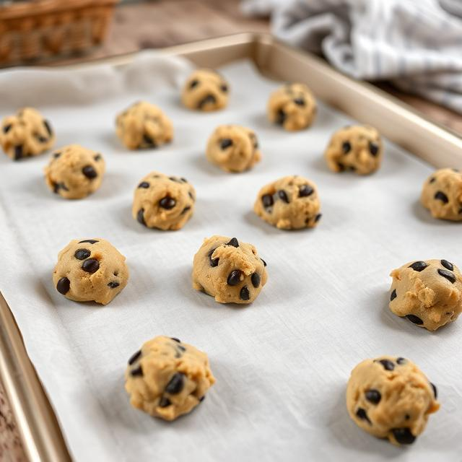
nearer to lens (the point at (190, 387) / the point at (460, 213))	The point at (190, 387)
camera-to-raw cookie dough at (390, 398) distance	0.416 m
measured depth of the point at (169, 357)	0.429 m
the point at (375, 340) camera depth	0.471 m
